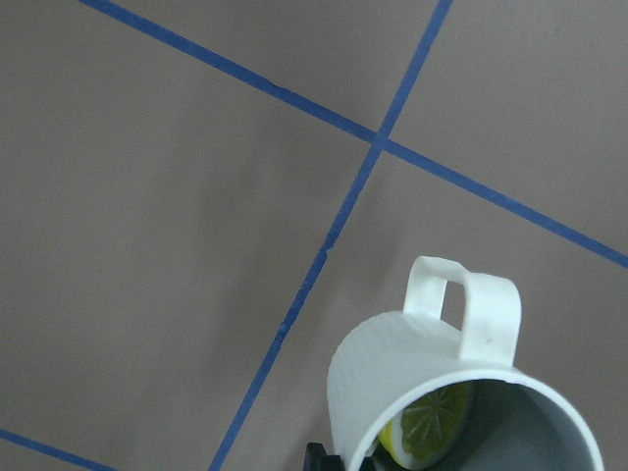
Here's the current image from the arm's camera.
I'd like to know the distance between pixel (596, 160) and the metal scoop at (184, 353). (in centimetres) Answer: no metal scoop visible
Compute the depth of the cup at (423, 383) in camera coordinates. (in centimetres) Answer: 14.7
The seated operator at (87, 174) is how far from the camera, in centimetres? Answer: not in view
Pixel (601, 173) is how far from the camera, in centimetres? Answer: 38.8
What distance separates pixel (94, 191) from the camera, in centimetres? Answer: 37.5
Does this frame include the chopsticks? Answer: no
